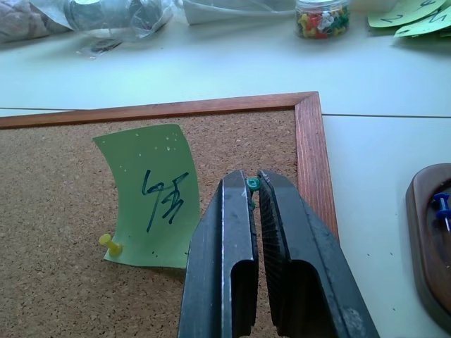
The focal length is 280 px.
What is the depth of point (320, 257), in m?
0.060
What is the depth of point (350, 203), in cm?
15.4
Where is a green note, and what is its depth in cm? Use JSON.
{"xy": [149, 198], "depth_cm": 14.9}
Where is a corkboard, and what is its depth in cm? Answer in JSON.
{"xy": [71, 296], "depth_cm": 13.7}
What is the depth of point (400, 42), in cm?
27.1
